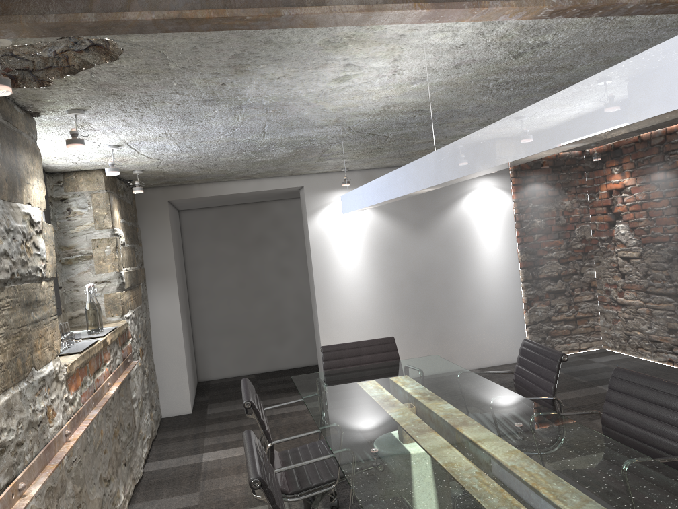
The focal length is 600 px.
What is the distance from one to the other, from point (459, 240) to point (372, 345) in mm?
2725

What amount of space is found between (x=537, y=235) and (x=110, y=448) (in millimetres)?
4262

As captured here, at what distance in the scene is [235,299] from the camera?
23.1 feet

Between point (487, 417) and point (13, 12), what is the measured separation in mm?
2084

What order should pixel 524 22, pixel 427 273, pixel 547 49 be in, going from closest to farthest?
1. pixel 524 22
2. pixel 547 49
3. pixel 427 273

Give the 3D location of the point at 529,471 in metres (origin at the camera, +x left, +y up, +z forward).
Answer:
(-0.58, -0.67, 1.83)

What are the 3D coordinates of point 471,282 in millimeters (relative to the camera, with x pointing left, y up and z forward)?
(-1373, -288, 6162)

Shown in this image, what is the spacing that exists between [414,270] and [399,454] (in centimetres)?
403

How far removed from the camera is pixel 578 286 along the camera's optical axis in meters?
5.25

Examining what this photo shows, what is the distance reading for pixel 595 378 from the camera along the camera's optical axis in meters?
5.15

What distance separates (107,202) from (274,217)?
10.1ft

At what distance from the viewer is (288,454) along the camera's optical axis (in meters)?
3.03

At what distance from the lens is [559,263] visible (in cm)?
549

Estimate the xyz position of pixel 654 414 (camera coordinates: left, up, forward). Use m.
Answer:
(-1.16, -0.59, 2.19)

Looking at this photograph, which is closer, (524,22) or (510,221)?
(524,22)

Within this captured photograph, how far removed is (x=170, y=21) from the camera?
147 centimetres

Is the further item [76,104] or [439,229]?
[439,229]

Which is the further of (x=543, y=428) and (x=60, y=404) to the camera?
(x=60, y=404)

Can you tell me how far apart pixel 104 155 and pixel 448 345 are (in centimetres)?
386

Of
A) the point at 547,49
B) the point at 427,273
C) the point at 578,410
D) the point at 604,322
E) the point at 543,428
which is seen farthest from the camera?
the point at 427,273

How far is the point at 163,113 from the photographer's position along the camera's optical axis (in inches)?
109

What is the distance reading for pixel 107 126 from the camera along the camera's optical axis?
2.92 metres

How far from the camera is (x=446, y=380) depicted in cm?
303
